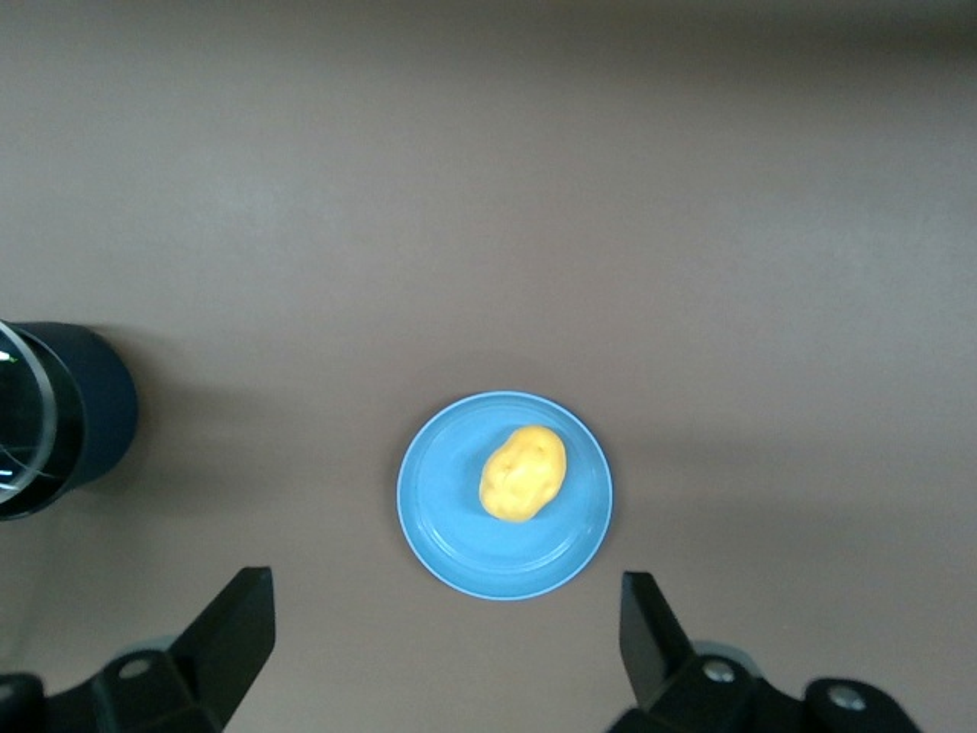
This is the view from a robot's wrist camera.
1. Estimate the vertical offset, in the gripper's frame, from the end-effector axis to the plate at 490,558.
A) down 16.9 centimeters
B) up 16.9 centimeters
A
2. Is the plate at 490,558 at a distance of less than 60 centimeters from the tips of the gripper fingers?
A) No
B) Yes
B
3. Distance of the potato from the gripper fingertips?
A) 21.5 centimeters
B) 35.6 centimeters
B
